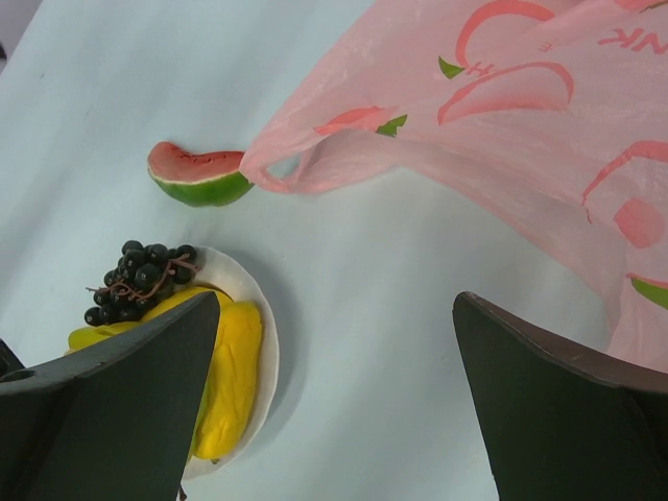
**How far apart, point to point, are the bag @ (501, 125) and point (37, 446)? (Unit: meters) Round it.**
0.25 meters

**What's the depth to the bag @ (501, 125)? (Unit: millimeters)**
235 millimeters

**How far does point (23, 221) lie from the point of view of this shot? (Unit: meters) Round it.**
0.56 meters

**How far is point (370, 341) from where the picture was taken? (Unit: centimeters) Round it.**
35 centimeters

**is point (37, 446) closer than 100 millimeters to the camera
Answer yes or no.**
yes

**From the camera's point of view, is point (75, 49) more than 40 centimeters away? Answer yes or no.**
yes

